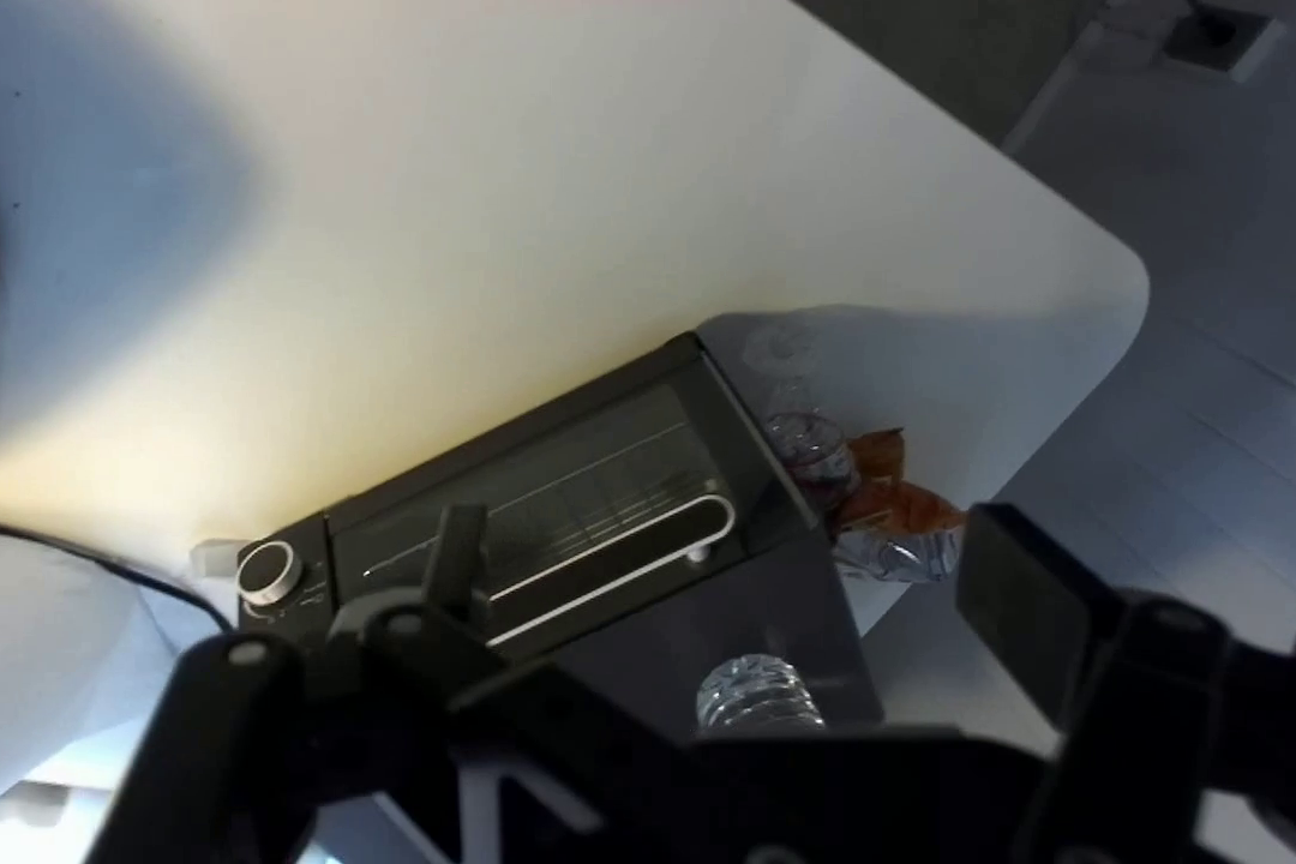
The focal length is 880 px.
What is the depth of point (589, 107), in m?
0.513
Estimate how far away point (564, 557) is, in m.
0.514
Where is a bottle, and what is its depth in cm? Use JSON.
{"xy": [755, 697], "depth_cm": 52.1}
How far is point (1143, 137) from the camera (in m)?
1.302
